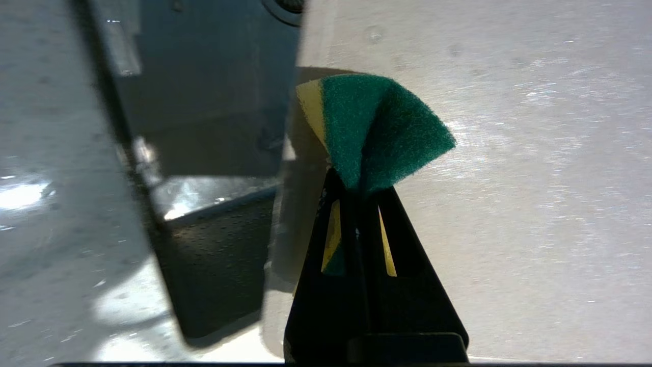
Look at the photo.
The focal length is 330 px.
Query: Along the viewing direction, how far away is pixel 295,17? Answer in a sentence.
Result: The distance between the lens and pixel 295,17 is 0.449 m.
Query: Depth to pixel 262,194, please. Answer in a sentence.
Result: The estimated depth of pixel 262,194 from the camera is 0.437 m.
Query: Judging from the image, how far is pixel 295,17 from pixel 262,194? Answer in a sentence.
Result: Going straight from pixel 295,17 to pixel 262,194 covers 0.245 m.
